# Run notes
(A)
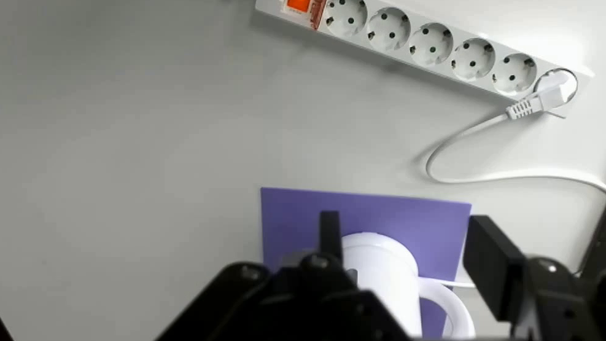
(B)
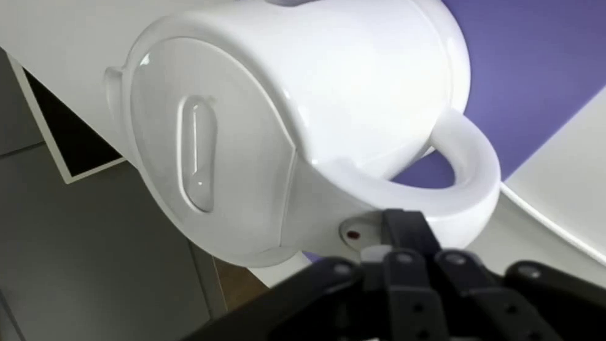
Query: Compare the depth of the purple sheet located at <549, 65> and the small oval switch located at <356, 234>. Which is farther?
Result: The more distant is the purple sheet.
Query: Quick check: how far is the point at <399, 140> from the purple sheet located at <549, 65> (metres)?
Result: I get 0.118 metres.
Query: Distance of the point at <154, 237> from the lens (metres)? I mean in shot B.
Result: I'd estimate 1.607 metres.
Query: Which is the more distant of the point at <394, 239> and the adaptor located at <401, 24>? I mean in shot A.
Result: I'd go with the point at <394, 239>.
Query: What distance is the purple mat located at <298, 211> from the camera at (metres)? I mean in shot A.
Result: Around 0.573 metres.
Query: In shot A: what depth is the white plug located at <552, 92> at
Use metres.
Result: The depth is 0.411 metres.
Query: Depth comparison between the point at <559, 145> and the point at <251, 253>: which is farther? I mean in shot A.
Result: the point at <251, 253>
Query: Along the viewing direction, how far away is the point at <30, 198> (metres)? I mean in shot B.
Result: 1.273 metres or so.
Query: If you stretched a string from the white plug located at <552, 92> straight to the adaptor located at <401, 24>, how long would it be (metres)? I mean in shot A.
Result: Roughly 0.154 metres in a straight line.
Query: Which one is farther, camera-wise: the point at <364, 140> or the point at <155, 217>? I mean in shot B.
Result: The point at <155, 217> sits farther back.
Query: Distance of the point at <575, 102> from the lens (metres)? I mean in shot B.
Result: I'd estimate 0.271 metres.
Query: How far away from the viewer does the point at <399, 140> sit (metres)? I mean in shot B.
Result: It's roughly 0.235 metres from the lens.
